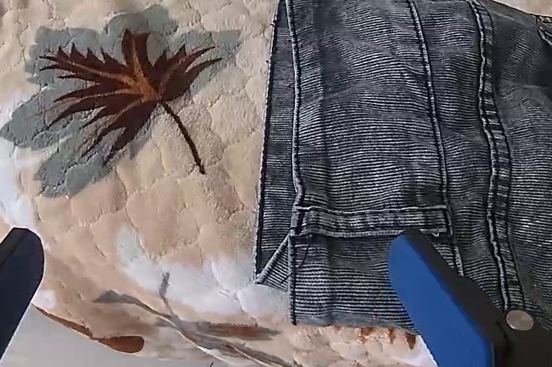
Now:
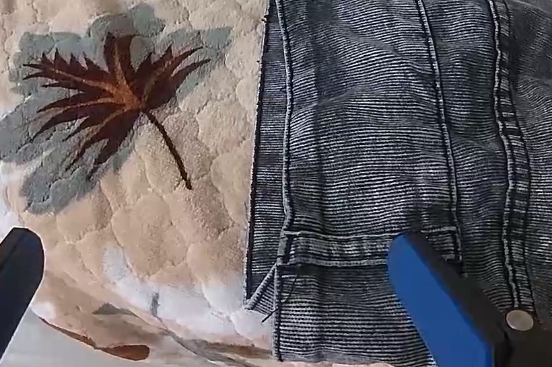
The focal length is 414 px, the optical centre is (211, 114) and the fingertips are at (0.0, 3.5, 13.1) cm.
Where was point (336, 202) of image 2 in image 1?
[341, 183]
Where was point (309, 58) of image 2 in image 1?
[316, 58]
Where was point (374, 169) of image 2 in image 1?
[374, 155]
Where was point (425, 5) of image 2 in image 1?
[419, 16]
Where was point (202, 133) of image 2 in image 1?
[214, 124]
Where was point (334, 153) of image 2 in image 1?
[338, 141]
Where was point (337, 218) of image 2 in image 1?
[342, 197]
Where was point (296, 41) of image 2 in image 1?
[304, 43]
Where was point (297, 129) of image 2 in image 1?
[305, 119]
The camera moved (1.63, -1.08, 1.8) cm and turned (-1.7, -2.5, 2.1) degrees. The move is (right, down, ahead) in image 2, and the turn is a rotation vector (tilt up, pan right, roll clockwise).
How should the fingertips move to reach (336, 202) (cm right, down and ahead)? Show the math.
Match in image 1: (341, 183)
Lens distortion: small
With the camera's turn undone = (341, 183) rotated by (1.7, 2.5, -2.1) degrees = (363, 166)
Shift in y = 166 - 202 = -36 px
Pixels from centre = 166 - 114 = 52 px
Depth = (focal length × move down - pixels from centre × move ahead) / shift = (414 × (-1.08) - 52 × 1.8) / (-36) = (-447.12 - 93.6) / (-36) = -540.72 / (-36) = 15.0 cm
Right of the camera ≈ 4.8 cm
Down from the camera ≈ 3.3 cm
From the fingertips = (right, down, depth) - fingertips = (4.8, 3.3, 15.0) - (0.0, 3.5, 13.1) = (4.8, -0.2, 1.9) cm
Between the fingers? no
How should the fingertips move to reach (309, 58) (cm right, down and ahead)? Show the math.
Match in image 1: (316, 58)
Lens distortion: small
With the camera's turn undone = (316, 58) rotated by (1.7, 2.5, -2.1) degrees = (334, 40)
Shift in x = 334 - 309 = 25 px
Pixels from centre = 334 - 211 = 123 px
Depth = (focal length × move right - pixels from centre × move ahead) / shift = (414 × 1.63 - 123 × 1.8) / 25 = (674.82 - 221.4) / 25 = 453.42 / 25 = 18.1 cm
Right of the camera ≈ 4.4 cm
Down from the camera ≈ -2.6 cm
From the fingertips = (right, down, depth) - fingertips = (4.4, -2.6, 18.1) - (0.0, 3.5, 13.1) = (4.4, -6.1, 5.0) cm
Between the fingers? no
